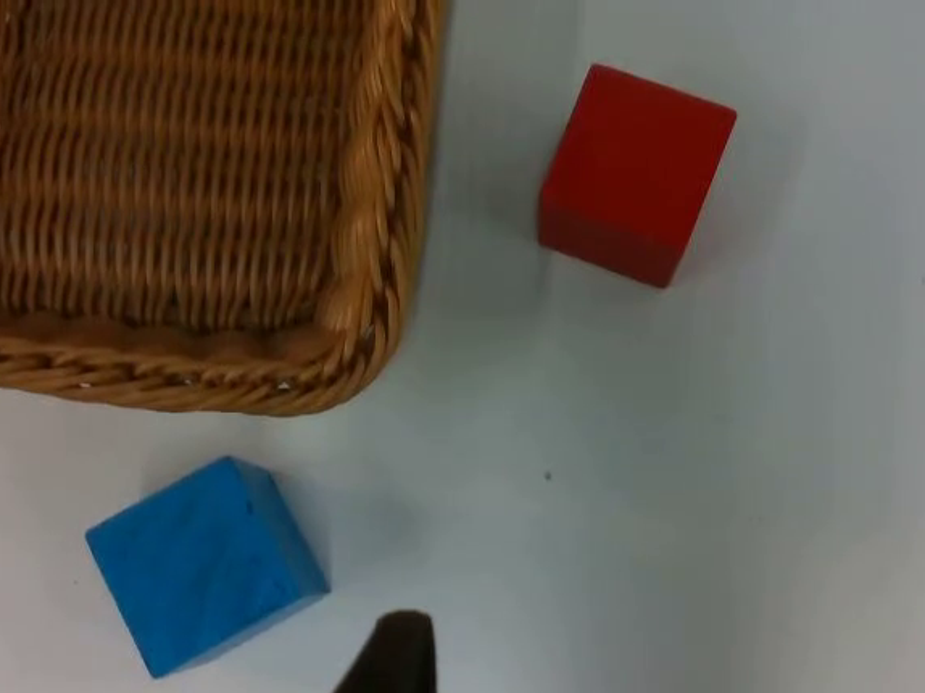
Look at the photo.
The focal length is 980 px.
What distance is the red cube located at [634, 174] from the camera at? 30.6 centimeters
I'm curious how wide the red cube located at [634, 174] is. 4.9 centimeters
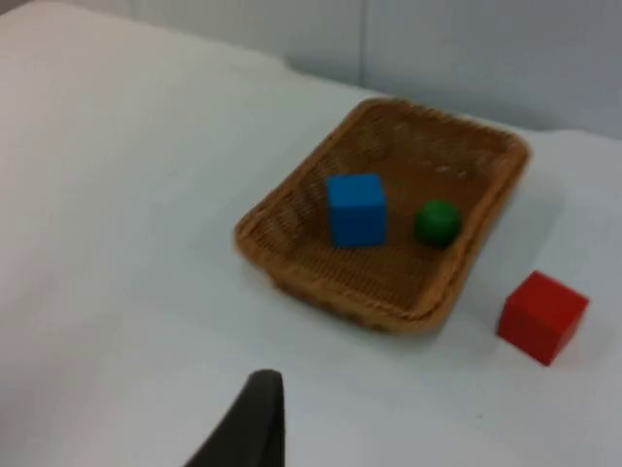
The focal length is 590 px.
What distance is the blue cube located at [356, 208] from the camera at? 53.0 centimeters
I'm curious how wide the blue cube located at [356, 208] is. 5.2 centimeters
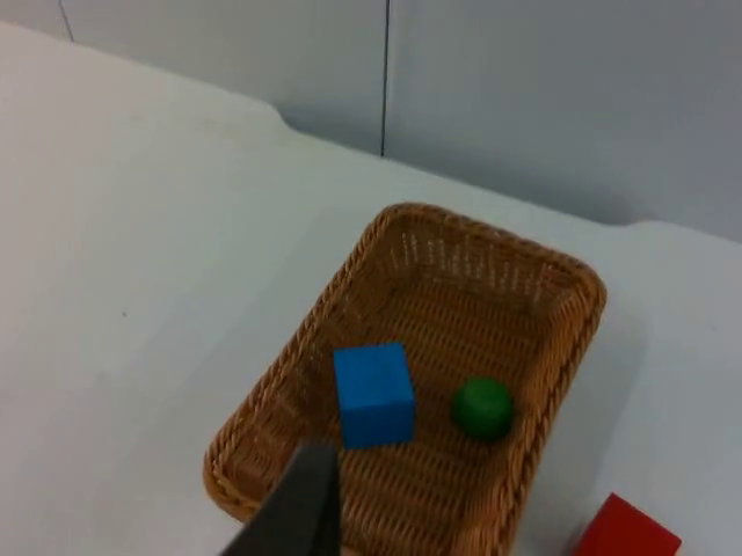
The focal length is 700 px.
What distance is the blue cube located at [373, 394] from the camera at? 46.6 centimeters
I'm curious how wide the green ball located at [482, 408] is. 4.3 centimeters
